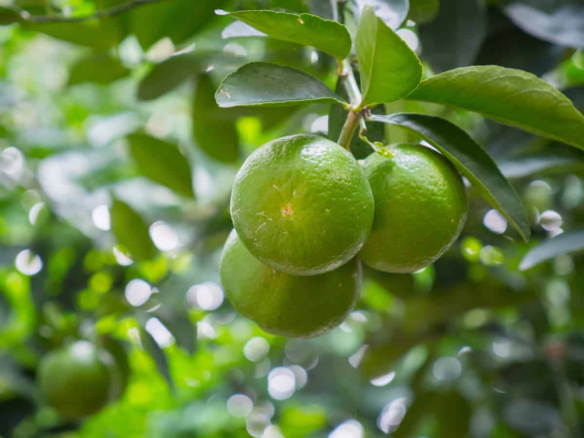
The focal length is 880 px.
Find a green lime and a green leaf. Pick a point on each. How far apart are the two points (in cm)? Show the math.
Green lime: at (301, 205), depth ≈ 31.5 cm
Green leaf: at (466, 163), depth ≈ 33.7 cm
Offset in the image plane ≈ 6.5 cm
Depth offset = 33.7 - 31.5 = 2.2 cm
Straight-line distance = √(offset in the image plane² + depth offset²) = √(6.5² + 2.2²) = 6.9 cm
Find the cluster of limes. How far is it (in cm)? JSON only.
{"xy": [333, 227], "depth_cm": 31.4}
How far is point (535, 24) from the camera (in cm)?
44.0
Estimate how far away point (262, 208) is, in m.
0.32
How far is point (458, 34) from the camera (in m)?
0.44
